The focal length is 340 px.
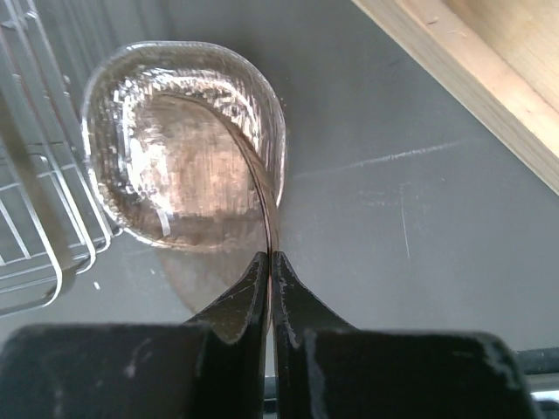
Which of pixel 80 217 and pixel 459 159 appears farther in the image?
pixel 80 217

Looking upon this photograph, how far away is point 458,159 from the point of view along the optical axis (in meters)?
0.254

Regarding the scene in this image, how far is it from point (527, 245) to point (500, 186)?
5.3 cm

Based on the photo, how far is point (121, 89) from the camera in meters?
0.230

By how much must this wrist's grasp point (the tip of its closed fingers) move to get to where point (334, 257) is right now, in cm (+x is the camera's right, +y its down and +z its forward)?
(5.0, 1.8, 13.7)

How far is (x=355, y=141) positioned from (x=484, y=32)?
11.0 cm

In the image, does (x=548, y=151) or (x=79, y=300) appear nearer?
(x=548, y=151)

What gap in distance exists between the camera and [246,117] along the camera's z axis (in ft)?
0.765

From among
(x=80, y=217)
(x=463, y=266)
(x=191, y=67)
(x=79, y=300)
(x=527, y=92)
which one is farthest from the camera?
(x=79, y=300)

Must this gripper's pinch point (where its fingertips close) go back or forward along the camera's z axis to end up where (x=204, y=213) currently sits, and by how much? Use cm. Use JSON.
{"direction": "forward", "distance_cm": 9.9}

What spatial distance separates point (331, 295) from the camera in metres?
0.295

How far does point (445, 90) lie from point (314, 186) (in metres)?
0.118

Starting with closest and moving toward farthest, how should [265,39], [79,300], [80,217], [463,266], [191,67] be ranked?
[191,67] < [265,39] < [463,266] < [80,217] < [79,300]

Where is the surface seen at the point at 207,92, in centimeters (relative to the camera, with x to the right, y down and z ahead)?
(-4.8, -8.0, 23.0)

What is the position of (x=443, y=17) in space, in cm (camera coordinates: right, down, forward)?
(9.1, -10.8, 18.8)

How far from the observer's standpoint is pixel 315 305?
89 mm

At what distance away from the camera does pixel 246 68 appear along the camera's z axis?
219mm

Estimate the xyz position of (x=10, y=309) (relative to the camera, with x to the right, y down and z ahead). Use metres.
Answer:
(-0.278, 0.100, 0.349)

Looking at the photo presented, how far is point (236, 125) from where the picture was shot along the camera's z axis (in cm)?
23.4

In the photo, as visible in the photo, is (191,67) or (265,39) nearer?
(191,67)

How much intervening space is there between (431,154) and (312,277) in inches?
5.39

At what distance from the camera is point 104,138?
0.240 meters

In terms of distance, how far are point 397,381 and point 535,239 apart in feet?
0.971

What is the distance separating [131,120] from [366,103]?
0.170 m

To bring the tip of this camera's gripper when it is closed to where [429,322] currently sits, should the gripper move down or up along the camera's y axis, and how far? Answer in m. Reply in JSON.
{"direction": "down", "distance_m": 0.073}

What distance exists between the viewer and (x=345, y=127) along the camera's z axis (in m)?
0.260

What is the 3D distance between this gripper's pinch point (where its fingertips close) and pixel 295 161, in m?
0.137
